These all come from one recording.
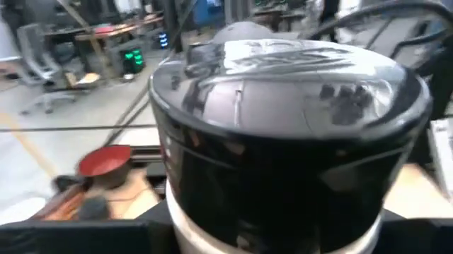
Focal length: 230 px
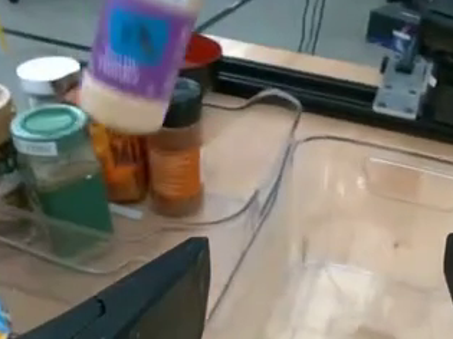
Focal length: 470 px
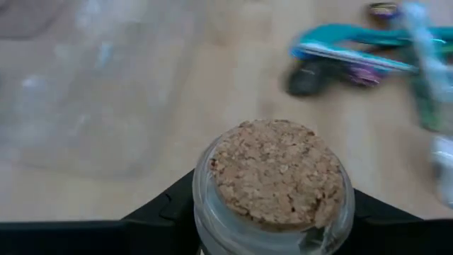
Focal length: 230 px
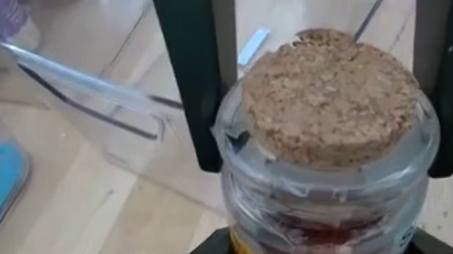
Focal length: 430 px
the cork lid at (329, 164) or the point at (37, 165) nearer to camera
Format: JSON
{"estimate": "cork lid at (329, 164)"}

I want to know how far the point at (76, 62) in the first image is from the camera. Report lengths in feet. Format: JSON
{"estimate_ft": 12}

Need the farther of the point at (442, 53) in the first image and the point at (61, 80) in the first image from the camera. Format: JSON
{"estimate": "point at (61, 80) in the first image"}

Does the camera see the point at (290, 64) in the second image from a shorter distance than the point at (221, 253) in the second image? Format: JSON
{"estimate": false}

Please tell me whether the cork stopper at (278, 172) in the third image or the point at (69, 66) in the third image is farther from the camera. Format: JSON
{"estimate": "point at (69, 66) in the third image"}

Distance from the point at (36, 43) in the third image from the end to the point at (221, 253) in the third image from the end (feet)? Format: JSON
{"estimate_ft": 10}

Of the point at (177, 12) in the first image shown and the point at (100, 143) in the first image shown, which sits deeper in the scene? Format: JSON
{"estimate": "point at (100, 143) in the first image shown"}

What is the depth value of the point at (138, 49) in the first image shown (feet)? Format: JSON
{"estimate_ft": 14}

